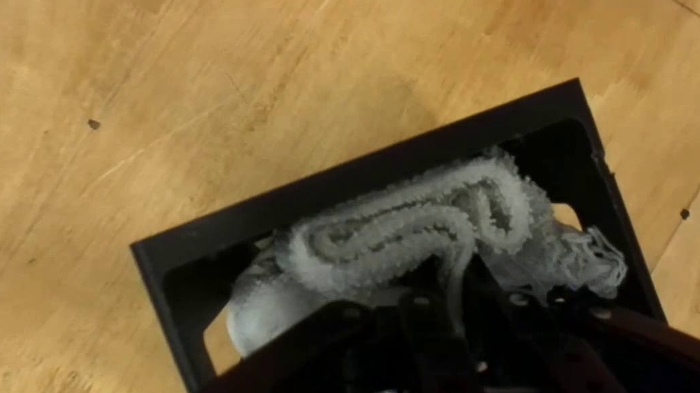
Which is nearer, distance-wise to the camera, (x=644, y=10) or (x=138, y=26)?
(x=138, y=26)

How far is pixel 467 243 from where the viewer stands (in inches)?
5.91

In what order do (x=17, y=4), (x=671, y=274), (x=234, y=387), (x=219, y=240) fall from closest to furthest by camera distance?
1. (x=234, y=387)
2. (x=219, y=240)
3. (x=17, y=4)
4. (x=671, y=274)

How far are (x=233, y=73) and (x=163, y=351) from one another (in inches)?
6.07

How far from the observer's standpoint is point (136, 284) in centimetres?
26.2

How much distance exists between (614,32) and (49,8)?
30.9 cm

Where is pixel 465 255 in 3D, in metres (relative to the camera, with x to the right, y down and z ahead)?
(0.035, 0.018, 0.150)

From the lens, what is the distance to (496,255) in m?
0.16

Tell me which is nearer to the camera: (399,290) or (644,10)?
(399,290)

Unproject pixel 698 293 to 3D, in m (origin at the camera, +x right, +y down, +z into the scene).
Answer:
(0.203, 0.057, 0.286)

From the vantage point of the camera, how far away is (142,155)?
0.866 feet

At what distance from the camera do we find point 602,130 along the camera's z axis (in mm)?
284

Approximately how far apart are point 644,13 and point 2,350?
1.305ft

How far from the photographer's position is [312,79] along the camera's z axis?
0.891 feet

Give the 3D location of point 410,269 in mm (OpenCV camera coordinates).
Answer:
(18, 22, 147)

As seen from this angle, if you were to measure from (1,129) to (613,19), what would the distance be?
1.114 ft

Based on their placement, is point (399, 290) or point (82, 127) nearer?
point (399, 290)

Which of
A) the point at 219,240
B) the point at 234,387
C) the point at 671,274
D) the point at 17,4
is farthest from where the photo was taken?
the point at 671,274

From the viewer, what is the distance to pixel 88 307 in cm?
26.0

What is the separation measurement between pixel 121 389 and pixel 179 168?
122mm

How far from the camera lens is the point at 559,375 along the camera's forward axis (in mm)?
90

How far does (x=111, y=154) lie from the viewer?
263 mm

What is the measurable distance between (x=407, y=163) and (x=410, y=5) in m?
0.16
